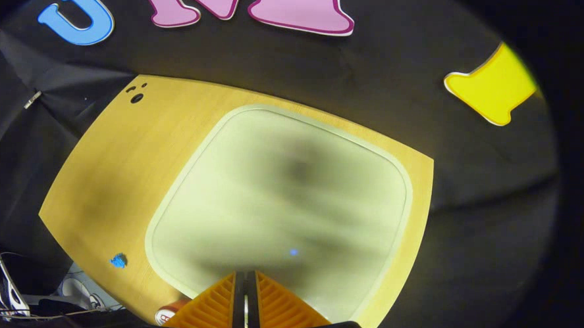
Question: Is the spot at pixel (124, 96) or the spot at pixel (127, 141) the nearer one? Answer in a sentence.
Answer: The nearer to the camera, of the spot at pixel (124, 96) and the spot at pixel (127, 141), is the spot at pixel (127, 141).

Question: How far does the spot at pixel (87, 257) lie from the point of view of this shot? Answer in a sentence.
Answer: In this image, the depth of the spot at pixel (87, 257) is roughly 30.2cm.

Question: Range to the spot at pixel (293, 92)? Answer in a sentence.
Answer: The camera is separated from the spot at pixel (293, 92) by 49.8cm.

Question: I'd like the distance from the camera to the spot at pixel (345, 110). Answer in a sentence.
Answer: From where the picture was taken, the spot at pixel (345, 110) is about 48.8cm away.

